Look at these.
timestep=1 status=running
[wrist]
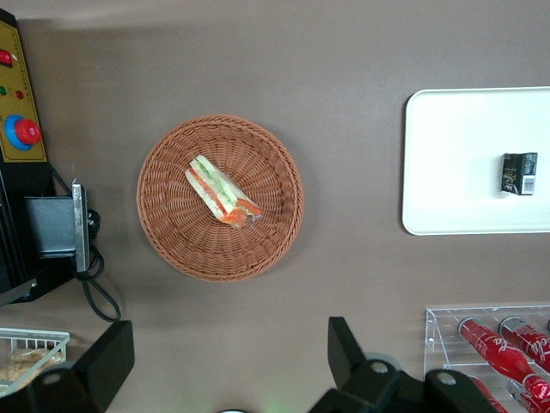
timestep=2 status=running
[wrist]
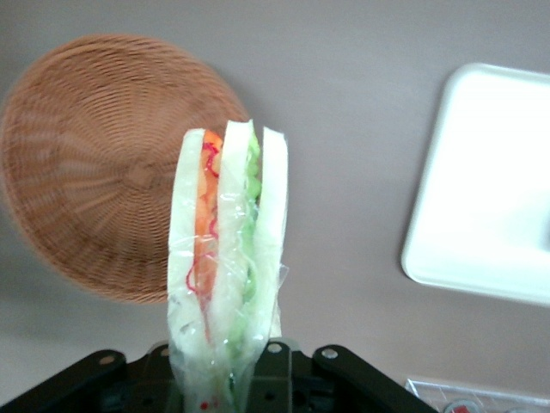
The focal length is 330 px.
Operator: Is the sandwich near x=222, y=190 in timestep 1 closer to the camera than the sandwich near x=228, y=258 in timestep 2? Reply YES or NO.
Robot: NO
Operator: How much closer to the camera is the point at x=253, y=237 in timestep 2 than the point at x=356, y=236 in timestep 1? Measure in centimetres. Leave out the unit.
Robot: 52.3
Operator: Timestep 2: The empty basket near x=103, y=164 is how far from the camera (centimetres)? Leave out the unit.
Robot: 40.2
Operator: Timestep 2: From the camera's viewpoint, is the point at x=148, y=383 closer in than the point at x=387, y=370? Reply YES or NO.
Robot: YES
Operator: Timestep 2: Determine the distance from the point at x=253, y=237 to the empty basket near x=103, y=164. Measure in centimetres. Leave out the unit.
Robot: 35.3
